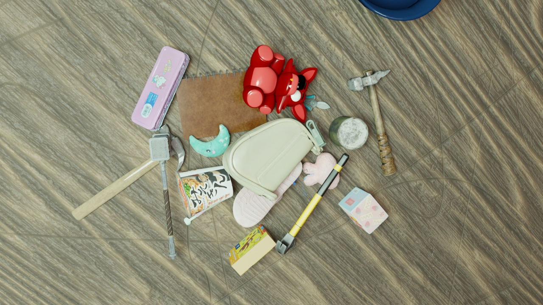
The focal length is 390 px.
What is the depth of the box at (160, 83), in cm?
97.9
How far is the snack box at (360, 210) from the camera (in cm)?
112.8
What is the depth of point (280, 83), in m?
0.938
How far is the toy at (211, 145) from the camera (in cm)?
102.8
